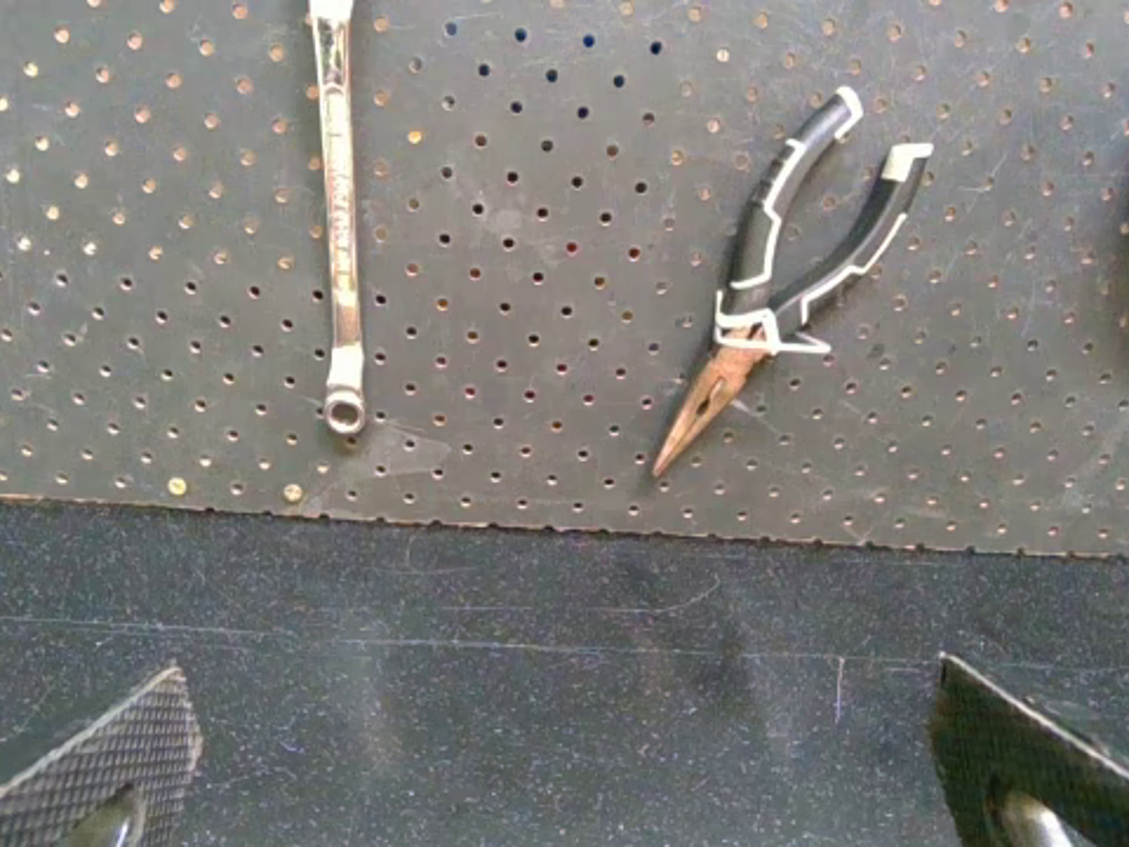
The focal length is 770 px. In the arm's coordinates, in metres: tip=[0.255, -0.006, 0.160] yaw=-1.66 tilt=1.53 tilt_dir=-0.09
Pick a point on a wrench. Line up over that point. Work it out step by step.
Wrench: pixel (342, 236)
Spot straight below the gripper: below the image
Gap right in the image ≈ -0.095 m
Gap up in the image ≈ 0.228 m
Image right, in the arm's axes = (cos(yaw), sin(yaw)) = (cos(-1.66), sin(-1.66)) = (-0.089, -0.996)
Image up, in the arm's axes = (-sin(yaw), cos(yaw)) = (0.996, -0.089)
Move = gap right × image right + gap up × image up = -0.095 × (-0.089, -0.996) + 0.228 × (0.996, -0.089) = (0.236, 0.074) m
Target = tip + move = (0.255, -0.006) + (0.236, 0.074) = (0.491, 0.068) m
Length of the move = √(0.236² + 0.074²) = 0.247 m
Lined up to begin with (within 0.02 m)? 0.247 ≥ 0.02, so no
